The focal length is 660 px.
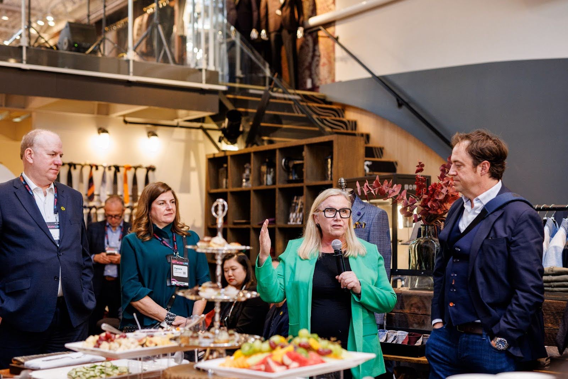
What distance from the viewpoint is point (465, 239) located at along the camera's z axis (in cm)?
283

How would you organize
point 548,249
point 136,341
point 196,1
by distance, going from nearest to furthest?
point 136,341 → point 548,249 → point 196,1

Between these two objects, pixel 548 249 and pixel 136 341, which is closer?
pixel 136 341

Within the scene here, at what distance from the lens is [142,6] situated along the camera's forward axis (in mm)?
7848

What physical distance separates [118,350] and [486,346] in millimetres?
1451

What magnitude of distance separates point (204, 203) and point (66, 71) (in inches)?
122

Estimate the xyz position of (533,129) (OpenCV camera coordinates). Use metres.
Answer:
(2.67, -0.64, 7.06)

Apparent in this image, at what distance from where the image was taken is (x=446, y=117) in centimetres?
806

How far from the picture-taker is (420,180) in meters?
4.01

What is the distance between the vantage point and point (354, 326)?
9.46 ft

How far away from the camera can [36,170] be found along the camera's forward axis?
10.6ft

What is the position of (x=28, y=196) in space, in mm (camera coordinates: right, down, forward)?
(-1248, 35, 3229)

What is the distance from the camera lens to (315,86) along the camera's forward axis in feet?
35.9

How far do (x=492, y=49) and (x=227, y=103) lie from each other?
3.35m

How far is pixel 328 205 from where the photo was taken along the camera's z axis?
9.86 feet

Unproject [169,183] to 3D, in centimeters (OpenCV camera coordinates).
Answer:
(-165, -9, 951)

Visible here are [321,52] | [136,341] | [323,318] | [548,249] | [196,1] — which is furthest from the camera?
[321,52]

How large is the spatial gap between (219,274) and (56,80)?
5.67 metres

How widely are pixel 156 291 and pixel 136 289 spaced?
0.12m

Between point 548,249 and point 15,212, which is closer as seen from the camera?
point 15,212

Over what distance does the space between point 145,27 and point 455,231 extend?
5847mm

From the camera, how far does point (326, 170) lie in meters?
7.05

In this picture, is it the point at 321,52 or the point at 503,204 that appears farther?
the point at 321,52
